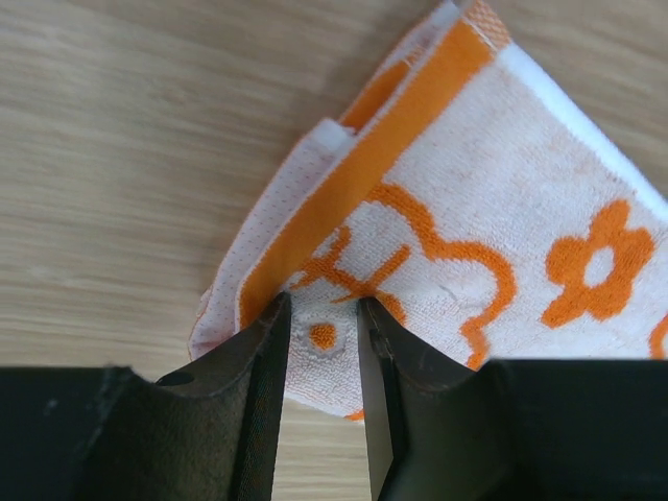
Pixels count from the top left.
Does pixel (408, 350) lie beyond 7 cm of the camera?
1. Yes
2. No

1. Yes

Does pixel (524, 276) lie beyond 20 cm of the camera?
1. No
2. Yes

1. No

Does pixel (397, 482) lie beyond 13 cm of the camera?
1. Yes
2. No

2. No

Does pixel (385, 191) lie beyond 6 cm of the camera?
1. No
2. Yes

2. Yes

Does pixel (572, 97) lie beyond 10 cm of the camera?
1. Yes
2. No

1. Yes

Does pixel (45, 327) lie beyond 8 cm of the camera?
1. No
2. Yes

2. Yes

